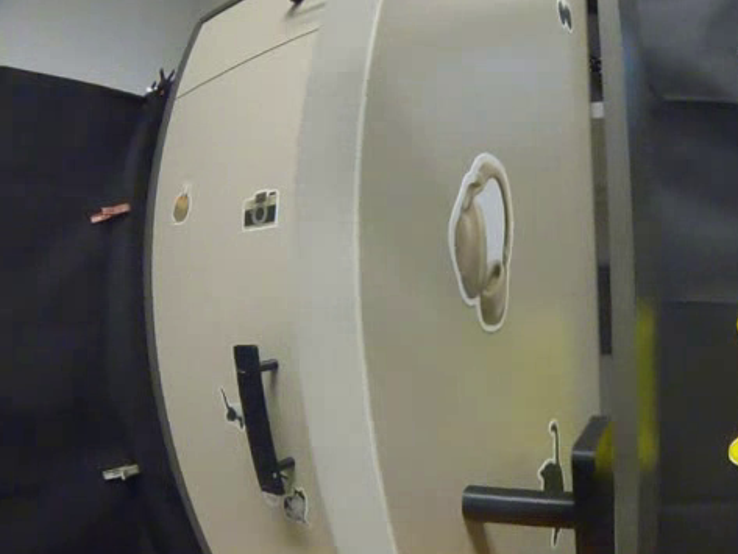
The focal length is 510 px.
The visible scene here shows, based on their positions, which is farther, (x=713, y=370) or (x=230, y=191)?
(x=713, y=370)

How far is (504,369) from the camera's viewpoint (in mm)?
149

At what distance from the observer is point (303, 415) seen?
43.3 centimetres

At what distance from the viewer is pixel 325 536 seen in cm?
43.1

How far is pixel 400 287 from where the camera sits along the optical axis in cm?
10.5

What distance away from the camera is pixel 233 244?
0.483 meters

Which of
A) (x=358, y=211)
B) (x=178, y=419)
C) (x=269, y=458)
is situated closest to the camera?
(x=358, y=211)

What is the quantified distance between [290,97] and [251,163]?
3.05 inches

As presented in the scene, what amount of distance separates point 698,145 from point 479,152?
0.755m

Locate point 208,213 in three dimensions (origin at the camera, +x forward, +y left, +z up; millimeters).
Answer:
(511, 177, 78)

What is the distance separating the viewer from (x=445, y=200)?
123 mm

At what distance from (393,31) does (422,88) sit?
0.018m

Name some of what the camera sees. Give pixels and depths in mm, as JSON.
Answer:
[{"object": "open door", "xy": [431, 287], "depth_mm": 116}]

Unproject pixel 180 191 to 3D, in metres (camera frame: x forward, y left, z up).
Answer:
(0.547, 0.229, 0.114)

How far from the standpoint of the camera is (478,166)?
0.139m

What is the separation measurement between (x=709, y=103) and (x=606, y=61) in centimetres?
58.6

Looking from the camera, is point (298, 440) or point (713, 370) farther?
point (713, 370)

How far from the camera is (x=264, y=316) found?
454mm
